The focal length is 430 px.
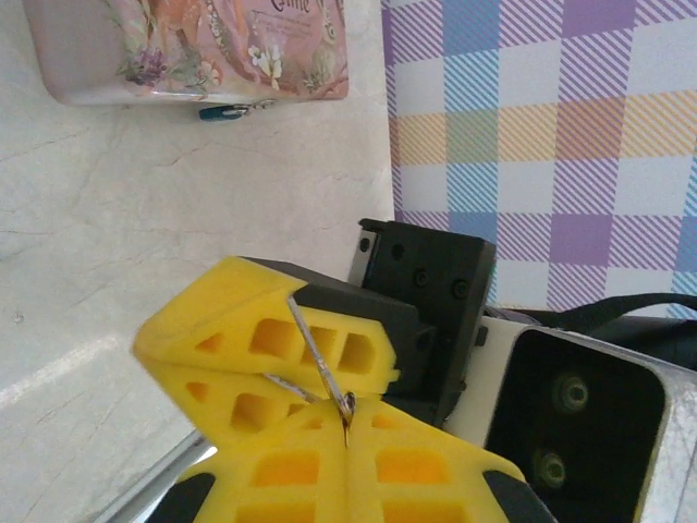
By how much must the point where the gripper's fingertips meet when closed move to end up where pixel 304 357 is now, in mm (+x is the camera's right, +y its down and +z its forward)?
(-10, -11, 17)

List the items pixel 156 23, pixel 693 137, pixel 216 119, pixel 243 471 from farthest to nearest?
pixel 693 137 > pixel 216 119 > pixel 156 23 > pixel 243 471

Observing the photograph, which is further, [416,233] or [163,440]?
[163,440]

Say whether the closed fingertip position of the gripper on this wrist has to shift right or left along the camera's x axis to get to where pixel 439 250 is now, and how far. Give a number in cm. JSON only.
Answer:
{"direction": "right", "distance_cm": 3.0}

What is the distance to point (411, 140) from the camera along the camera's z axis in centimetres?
77.8

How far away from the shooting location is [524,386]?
115 millimetres

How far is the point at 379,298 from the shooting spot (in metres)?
0.117

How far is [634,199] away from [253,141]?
22.92 inches

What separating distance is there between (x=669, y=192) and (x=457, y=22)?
41.3 cm

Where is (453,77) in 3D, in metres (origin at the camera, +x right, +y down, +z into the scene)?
(0.186, -0.308, 0.709)

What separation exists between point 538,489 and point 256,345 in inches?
3.04

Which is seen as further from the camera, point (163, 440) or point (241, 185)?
point (241, 185)

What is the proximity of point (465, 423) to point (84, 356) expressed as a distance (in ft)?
0.902

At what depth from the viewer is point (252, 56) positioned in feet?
0.979

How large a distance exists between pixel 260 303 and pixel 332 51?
1.148 feet

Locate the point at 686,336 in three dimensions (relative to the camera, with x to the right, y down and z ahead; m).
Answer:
(0.125, 0.027, 0.154)

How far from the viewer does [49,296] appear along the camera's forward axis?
0.274 metres

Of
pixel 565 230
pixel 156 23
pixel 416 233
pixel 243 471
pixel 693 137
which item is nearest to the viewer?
pixel 243 471

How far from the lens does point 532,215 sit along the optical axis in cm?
72.7

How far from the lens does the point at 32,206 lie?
0.261m

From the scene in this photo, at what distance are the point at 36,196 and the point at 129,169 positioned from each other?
0.068 m

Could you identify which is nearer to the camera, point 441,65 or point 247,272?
point 247,272

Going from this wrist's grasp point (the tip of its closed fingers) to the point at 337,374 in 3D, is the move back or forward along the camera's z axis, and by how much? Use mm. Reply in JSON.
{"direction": "forward", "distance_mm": 18}

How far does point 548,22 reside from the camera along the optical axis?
623 millimetres

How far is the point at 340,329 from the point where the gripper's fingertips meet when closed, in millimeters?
25

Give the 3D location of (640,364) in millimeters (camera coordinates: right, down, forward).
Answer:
(64, 22, 90)

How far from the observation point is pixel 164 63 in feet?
0.777
